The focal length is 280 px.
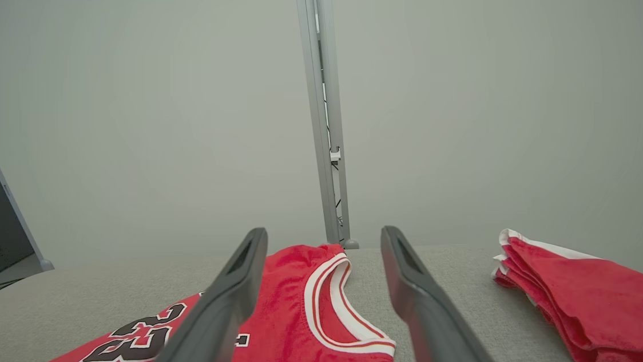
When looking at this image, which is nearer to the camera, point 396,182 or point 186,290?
point 186,290

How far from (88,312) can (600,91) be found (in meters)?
1.025

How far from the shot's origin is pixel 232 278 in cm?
7.6

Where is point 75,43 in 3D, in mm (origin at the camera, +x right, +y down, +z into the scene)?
(-602, -338, 698)

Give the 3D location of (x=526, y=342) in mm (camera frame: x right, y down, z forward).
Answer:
(190, 148, 243)

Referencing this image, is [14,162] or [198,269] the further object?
[14,162]

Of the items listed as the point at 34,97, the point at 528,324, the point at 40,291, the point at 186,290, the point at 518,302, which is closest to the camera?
the point at 528,324

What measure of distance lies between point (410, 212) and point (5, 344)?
0.769m

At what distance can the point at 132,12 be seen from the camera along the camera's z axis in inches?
26.38

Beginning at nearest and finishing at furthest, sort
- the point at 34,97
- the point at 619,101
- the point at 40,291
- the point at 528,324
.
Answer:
1. the point at 528,324
2. the point at 40,291
3. the point at 619,101
4. the point at 34,97

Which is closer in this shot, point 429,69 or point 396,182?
point 429,69

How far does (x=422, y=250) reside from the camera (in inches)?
17.81

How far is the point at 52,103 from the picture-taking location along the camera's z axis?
743mm

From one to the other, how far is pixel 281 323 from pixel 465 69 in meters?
0.640

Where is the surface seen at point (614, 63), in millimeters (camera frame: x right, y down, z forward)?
(619, -250, 595)

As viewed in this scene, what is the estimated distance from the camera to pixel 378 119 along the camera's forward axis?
68.8 cm

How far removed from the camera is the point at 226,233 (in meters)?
0.793

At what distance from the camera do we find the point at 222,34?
0.667 metres

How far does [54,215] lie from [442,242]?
3.792ft

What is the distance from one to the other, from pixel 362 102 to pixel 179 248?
662 millimetres

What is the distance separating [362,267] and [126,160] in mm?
717

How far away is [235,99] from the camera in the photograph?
70.1 cm

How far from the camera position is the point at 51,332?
12.61 inches
